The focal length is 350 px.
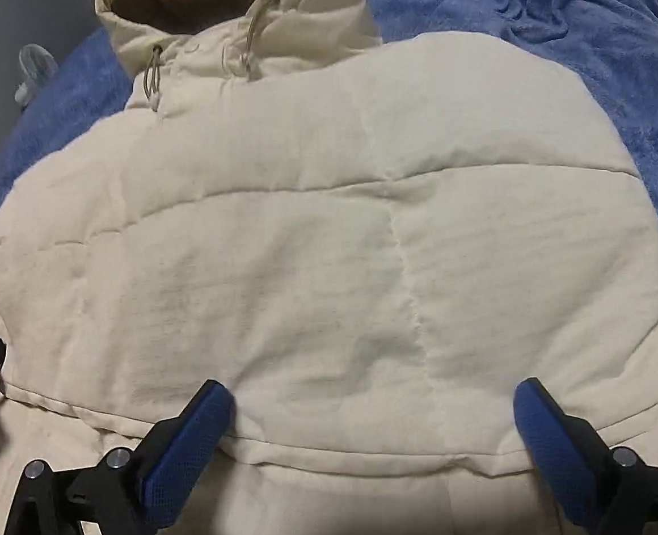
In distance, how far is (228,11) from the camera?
27.8cm

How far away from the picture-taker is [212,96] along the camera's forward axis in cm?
23.8

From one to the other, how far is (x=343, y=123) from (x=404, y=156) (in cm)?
3.4

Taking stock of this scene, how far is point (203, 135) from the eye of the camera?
0.16 meters

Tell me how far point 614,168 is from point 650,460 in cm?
12.1

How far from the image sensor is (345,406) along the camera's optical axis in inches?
4.12

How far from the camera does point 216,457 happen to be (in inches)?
3.94

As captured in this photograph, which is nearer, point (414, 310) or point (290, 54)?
point (414, 310)

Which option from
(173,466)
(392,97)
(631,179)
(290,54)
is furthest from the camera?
(290,54)

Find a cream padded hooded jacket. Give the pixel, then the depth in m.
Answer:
(315, 257), 0.119 m

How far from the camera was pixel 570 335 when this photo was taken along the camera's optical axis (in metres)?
0.09

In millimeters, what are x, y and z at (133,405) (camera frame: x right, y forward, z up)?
(-77, 112, -51)

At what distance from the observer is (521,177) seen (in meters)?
0.12

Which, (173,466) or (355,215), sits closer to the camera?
(173,466)

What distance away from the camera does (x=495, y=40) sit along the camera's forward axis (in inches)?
8.08

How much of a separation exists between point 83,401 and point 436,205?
6.54 inches

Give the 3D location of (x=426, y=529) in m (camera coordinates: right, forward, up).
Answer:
(0.026, 0.077, -0.075)

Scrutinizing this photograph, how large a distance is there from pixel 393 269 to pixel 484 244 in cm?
3.3
